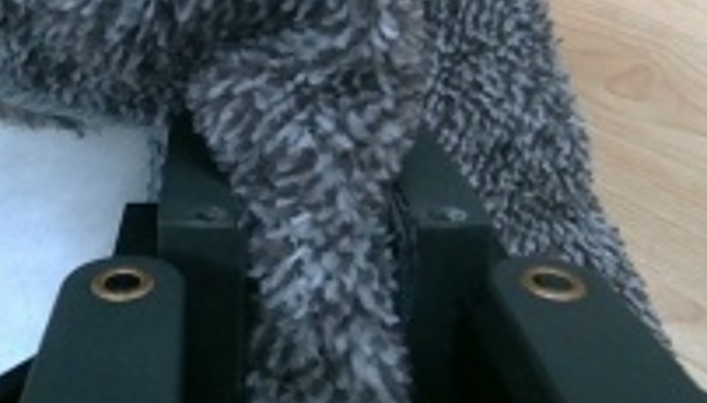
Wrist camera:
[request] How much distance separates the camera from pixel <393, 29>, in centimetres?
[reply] 8.4 cm.
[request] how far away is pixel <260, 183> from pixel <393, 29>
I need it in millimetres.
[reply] 23 mm.
